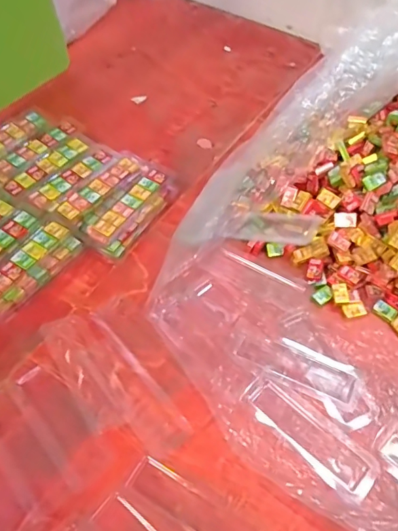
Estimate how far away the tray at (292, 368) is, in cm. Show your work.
Edge pixels: (241, 341), (354, 392)
True size ≈ 13.0 cm
Size in pixels = √((354 − 241)² + (392 − 341)²) = 124 px
Focal length ≈ 460 px
Distance = focal length × true size / size in pixels = 460 × 13.0 / 124 = 48.2 cm
